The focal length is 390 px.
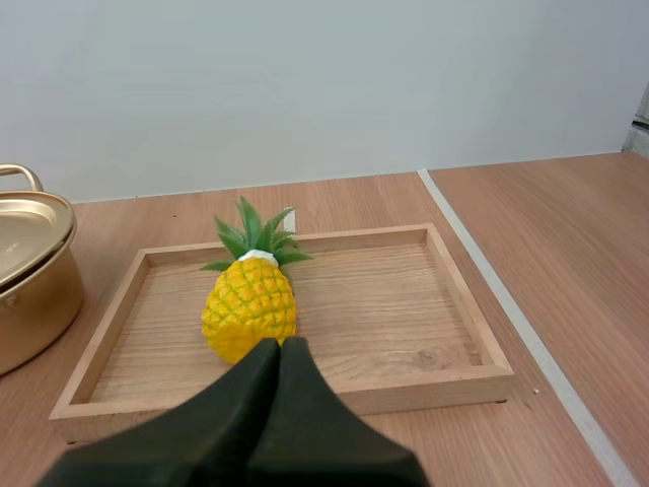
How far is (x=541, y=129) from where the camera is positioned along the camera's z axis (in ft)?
1.52

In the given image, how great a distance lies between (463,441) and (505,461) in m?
0.02

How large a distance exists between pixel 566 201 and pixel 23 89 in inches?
22.19

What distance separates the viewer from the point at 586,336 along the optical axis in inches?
10.40

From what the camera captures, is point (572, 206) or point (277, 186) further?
point (277, 186)

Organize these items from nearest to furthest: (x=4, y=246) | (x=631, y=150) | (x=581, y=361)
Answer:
(x=581, y=361) → (x=4, y=246) → (x=631, y=150)

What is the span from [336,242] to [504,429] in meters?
0.19

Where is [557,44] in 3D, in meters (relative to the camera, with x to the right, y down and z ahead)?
(0.244, -0.215, 0.412)

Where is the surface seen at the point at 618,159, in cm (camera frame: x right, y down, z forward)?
(35.1, -10.6, 47.0)

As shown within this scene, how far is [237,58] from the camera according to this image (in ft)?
1.29

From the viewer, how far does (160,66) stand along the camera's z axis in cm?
39.0

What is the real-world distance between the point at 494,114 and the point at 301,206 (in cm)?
24.5

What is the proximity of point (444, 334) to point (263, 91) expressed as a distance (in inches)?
12.04

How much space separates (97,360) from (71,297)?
0.08m

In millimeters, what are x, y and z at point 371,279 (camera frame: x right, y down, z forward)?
(35, 25, 313)

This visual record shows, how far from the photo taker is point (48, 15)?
14.06 inches

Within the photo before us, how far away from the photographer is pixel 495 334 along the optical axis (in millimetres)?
270

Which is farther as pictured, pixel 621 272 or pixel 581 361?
pixel 621 272

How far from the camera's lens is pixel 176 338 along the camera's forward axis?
27.6cm

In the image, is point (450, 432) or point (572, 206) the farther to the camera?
point (572, 206)

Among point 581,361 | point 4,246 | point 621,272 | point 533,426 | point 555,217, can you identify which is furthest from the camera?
point 555,217

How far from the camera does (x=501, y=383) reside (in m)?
0.22

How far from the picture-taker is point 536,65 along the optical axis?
0.42 metres
